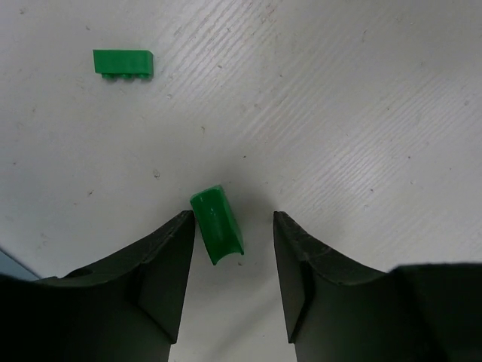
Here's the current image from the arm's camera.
| width across the dark green curved lego at pixel (218, 225) | 1.7 cm. |
| the dark green curved lego at pixel (218, 225) overall length | 3.3 cm. |
| depth of the dark green curved lego at pixel (218, 225) | 14.1 cm. |
